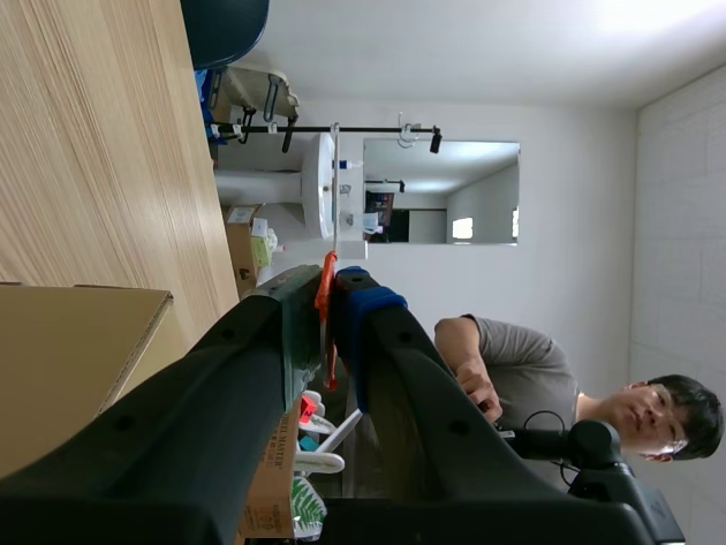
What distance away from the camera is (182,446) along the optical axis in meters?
0.063

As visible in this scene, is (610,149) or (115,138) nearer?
(115,138)

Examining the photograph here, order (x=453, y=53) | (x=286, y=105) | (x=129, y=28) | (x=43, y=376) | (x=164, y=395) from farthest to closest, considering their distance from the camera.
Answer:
(x=286, y=105), (x=453, y=53), (x=129, y=28), (x=43, y=376), (x=164, y=395)

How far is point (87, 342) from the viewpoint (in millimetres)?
155

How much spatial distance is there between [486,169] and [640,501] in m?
2.145

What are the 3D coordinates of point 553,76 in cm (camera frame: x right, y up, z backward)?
(89.2, 91.6, -206.3)

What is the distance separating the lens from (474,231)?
268.4cm

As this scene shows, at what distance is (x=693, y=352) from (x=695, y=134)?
1.021 m

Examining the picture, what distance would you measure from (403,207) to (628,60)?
4.314 feet

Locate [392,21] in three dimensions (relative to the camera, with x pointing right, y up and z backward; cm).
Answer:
(10.9, 93.2, -164.9)

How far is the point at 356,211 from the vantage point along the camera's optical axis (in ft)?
8.175

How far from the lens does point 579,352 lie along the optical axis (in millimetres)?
2570

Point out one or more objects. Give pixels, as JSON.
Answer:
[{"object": "person", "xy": [514, 375]}]

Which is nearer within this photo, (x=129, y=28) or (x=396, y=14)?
(x=129, y=28)

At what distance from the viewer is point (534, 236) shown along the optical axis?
251.2 centimetres

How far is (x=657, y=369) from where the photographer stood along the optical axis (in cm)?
231.0

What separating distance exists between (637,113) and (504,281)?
118.1cm

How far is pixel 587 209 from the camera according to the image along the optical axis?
248.6 cm
